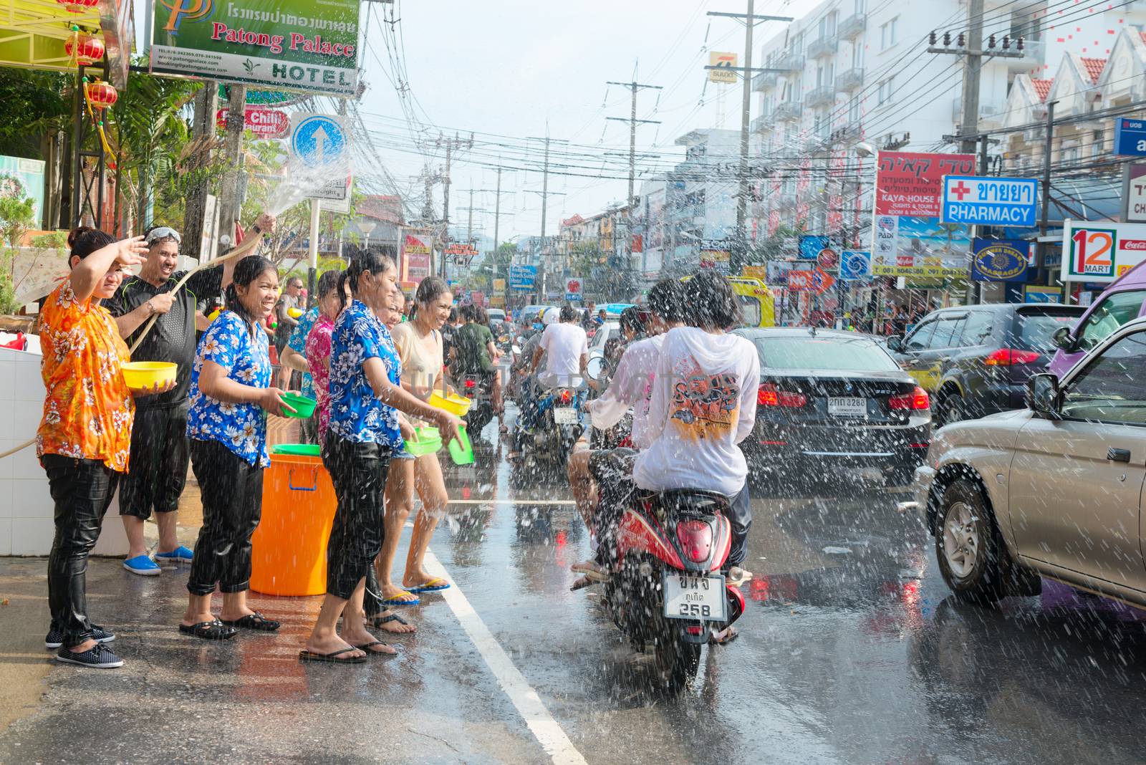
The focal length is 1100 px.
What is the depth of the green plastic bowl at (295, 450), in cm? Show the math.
Opposite edges: (271, 448), (320, 451)
Actual span ~ 28.5 cm
Span in the image = sqrt((320 - 271)**2 + (451 - 448)**2) = 49 px
Depth = focal length * actual span / span in the image = 1100 * 28.5 / 49 = 639.8 cm
